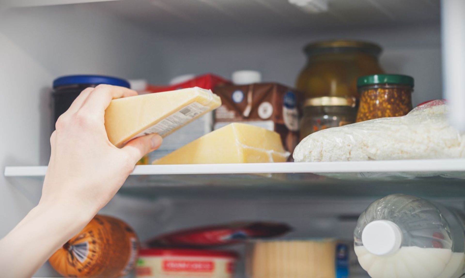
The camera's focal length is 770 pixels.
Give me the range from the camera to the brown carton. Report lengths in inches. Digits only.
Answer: 35.7
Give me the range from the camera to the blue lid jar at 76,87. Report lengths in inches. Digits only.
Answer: 34.5
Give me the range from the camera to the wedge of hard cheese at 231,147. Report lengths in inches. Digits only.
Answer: 32.0
